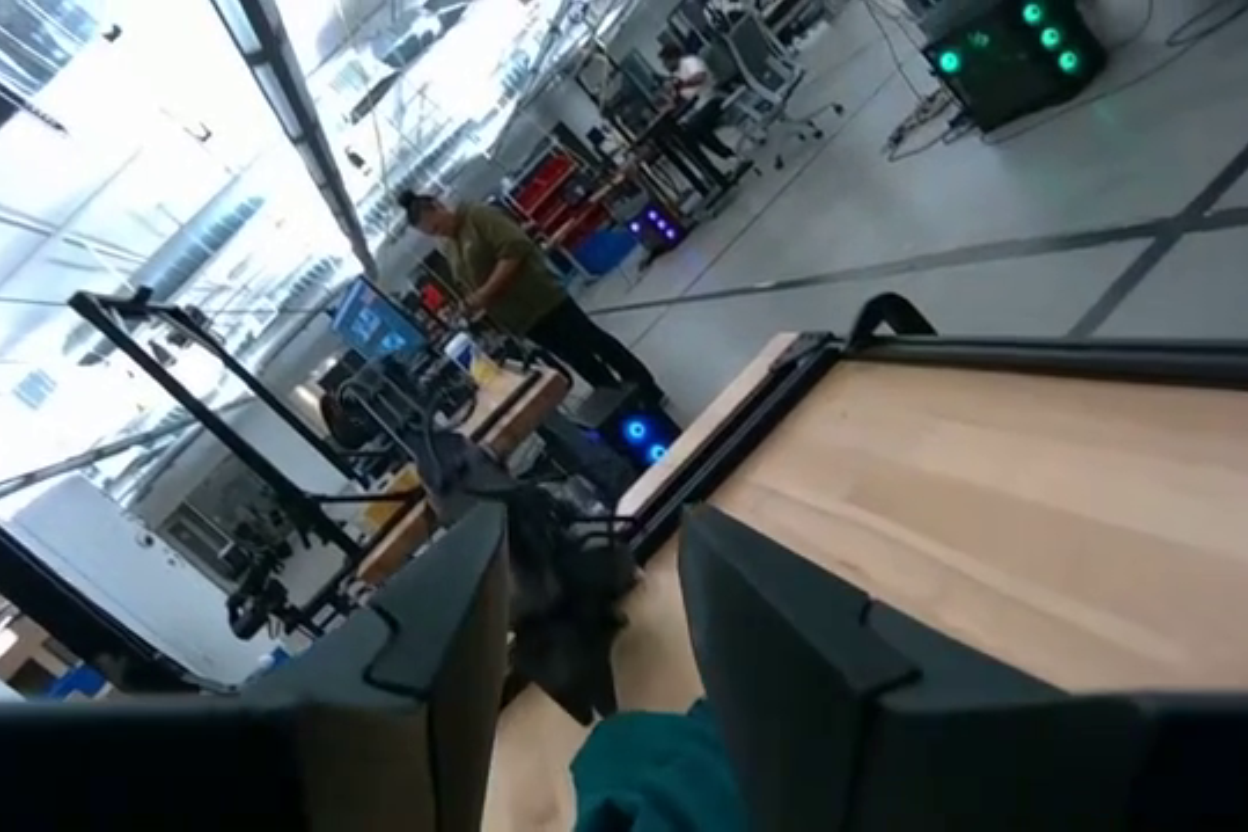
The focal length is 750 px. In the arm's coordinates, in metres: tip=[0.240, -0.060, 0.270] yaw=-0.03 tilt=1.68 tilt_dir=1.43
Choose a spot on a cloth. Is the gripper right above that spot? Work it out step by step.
Cloth: pixel (651, 765)
Spot straight below the gripper: below the picture
Gap right in the picture: about -0.147 m
Gap up in the picture: about 0.316 m
Picture right, in the arm's axes = (cos(yaw), sin(yaw)) = (cos(-0.03), sin(-0.03)) = (1.000, -0.030)
Picture up, in the arm's axes = (-sin(yaw), cos(yaw)) = (0.030, 1.000)
Move = gap right * picture right + gap up * picture up = -0.147 * (1.000, -0.030) + 0.316 * (0.030, 1.000) = (-0.138, 0.320) m
New position = tip + move = (0.240, -0.060) + (-0.138, 0.320) = (0.102, 0.260) m
Length of the move = sqrt((-0.138)^2 + 0.320^2) = 0.348 m
Lined up (within 0.02 m)? 0.348 >= 0.02, so no
